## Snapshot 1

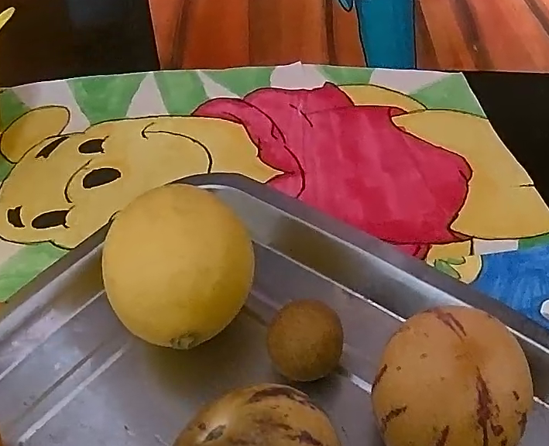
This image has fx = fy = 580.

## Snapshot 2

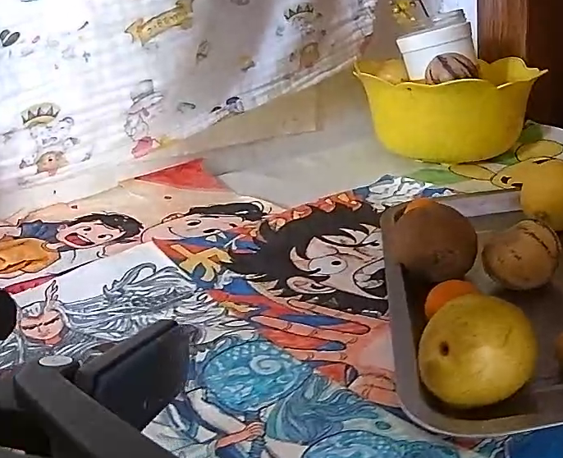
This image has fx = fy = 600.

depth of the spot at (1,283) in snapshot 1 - 25.6 cm
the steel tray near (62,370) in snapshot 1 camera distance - 21.2 cm
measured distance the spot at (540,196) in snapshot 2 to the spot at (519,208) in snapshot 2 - 6.7 cm
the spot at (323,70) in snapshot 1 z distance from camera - 42.8 cm
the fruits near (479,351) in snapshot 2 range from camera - 25.2 cm
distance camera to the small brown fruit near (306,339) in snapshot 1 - 18.9 cm
